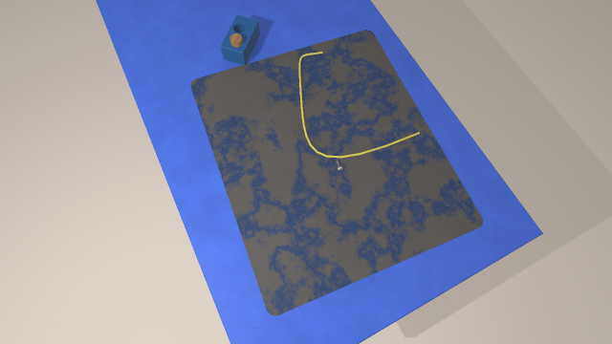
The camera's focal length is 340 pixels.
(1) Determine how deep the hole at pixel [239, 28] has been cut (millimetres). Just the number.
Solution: 13
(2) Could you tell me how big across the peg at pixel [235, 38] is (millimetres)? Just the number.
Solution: 24
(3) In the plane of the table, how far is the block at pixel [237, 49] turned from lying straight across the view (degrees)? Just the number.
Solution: 72
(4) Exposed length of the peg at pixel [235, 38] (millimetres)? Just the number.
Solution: 11
